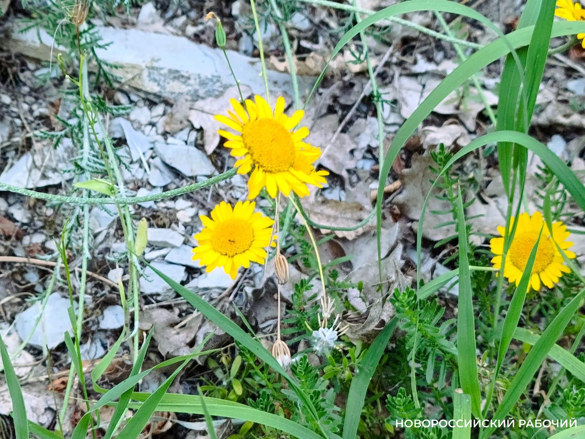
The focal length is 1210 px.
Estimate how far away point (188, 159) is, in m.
0.539
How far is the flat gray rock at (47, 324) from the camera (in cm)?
49.6
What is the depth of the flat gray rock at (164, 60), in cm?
55.6
